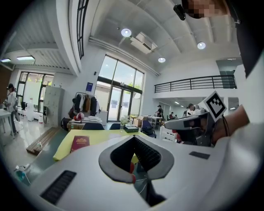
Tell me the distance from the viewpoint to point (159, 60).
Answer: 378.4 cm
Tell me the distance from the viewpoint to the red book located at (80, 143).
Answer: 42.4 cm
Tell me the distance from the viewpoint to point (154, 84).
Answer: 564.8 cm
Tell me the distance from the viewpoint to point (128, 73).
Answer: 448.3 cm
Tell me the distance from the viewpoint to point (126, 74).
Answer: 443.5 cm
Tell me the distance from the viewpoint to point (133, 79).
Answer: 477.2 cm
